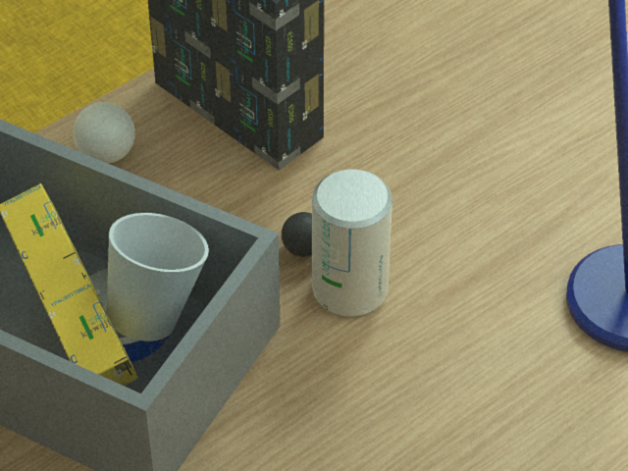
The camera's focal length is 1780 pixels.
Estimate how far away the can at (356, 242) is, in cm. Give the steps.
Physical size: about 6.5 cm
Edge pixels: (312, 242), (390, 242)
Size in the image = 390 - 312 = 78 px
Depth = focal length * physical size / size in the image = 1780 * 6.5 / 78 = 148.3 cm
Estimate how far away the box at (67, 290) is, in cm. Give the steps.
Physical size: about 4.2 cm
Edge pixels: (43, 303), (89, 280)
Size in the image = sqrt((89 - 43)^2 + (303 - 280)^2) = 51 px
Depth = focal length * physical size / size in the image = 1780 * 4.2 / 51 = 146.6 cm
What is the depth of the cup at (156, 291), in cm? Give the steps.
Physical size: about 10.3 cm
Edge pixels: (154, 339), (160, 214)
Size in the image = sqrt((160 - 154)^2 + (339 - 214)^2) = 125 px
Depth = focal length * physical size / size in the image = 1780 * 10.3 / 125 = 146.7 cm
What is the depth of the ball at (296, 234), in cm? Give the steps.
Physical size: about 3.7 cm
Edge pixels: (296, 213), (296, 255)
Size in the image = 255 - 213 = 42 px
Depth = focal length * physical size / size in the image = 1780 * 3.7 / 42 = 156.8 cm
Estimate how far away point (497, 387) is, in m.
1.48
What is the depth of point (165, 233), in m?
1.47
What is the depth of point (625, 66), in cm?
131.8
